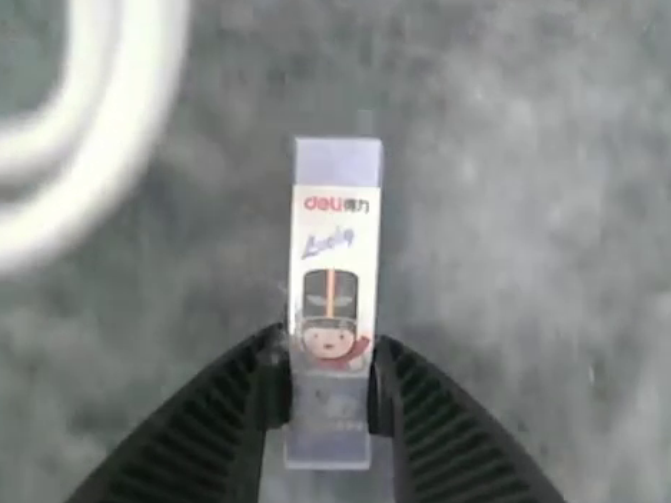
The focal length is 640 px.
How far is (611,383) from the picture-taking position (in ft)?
0.475

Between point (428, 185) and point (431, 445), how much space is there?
0.064 metres

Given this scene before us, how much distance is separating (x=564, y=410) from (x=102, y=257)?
0.109m

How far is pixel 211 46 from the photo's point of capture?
149mm

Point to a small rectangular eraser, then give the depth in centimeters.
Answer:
[334,306], 13.1 centimeters

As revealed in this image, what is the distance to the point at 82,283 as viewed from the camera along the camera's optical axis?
0.145m

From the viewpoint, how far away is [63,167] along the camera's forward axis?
5.76 inches

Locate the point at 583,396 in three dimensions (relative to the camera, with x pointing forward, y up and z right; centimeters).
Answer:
(14.5, -3.3, 5.6)

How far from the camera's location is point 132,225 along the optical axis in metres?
0.146

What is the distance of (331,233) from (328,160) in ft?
0.051

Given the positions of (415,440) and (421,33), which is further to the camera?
(421,33)

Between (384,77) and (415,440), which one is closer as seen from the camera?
(415,440)

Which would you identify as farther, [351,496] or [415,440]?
[351,496]

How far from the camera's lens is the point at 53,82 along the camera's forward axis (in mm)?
149

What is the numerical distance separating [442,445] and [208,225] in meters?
0.074

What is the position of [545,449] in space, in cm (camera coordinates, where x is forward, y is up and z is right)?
(14.5, -4.5, 4.8)

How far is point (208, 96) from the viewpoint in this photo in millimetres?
149

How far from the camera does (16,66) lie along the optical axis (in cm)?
14.8
